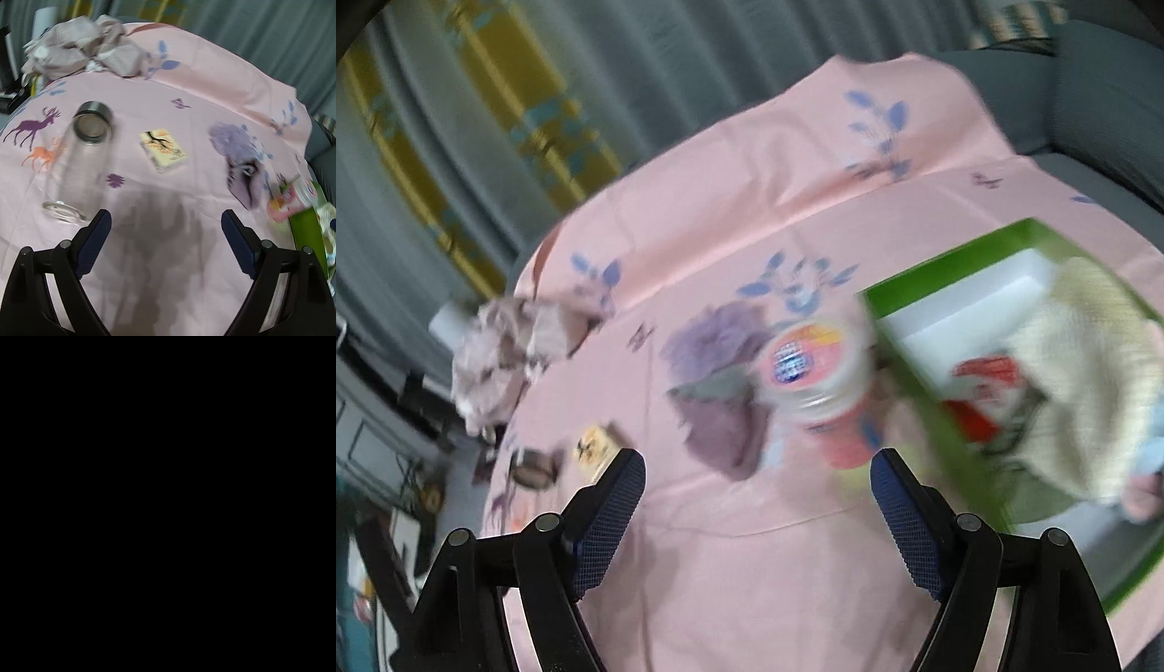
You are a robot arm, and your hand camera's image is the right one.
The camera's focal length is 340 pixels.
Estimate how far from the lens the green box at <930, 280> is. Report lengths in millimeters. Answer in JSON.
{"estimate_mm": 253}

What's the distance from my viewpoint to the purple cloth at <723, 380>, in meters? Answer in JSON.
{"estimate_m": 0.296}

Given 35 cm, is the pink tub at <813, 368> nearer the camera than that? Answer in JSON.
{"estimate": true}

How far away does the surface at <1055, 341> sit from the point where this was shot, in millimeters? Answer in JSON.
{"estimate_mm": 145}

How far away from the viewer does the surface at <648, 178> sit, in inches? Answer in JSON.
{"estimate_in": 21.9}

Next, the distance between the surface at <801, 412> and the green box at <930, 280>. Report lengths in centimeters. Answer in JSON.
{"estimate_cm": 16.5}

